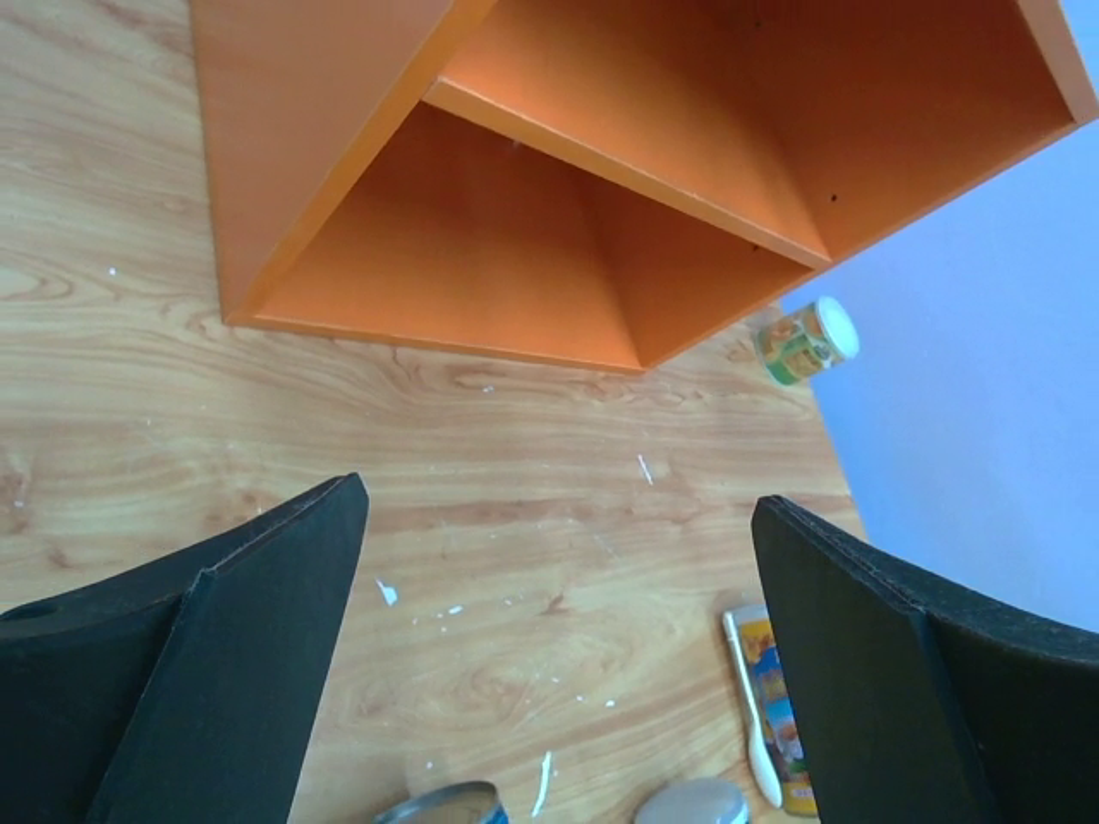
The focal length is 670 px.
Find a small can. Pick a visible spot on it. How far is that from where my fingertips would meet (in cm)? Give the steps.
Where the fingertips would meet: at (556, 501), depth ≈ 14.9 cm
Small can: at (814, 339), depth ≈ 72.3 cm
Forward = object depth − fingertip depth = 72.3 − 14.9 = 57.4 cm
Right of the fingertips ≈ 27.6 cm
Down from the fingertips ≈ -10.4 cm
Straight-line distance = √(forward² + right² + down²) = √(57.4² + 27.6² + (-10.4)²) = 64.5 cm
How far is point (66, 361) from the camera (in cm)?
29.0
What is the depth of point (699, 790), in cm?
39.3
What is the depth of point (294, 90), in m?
0.293
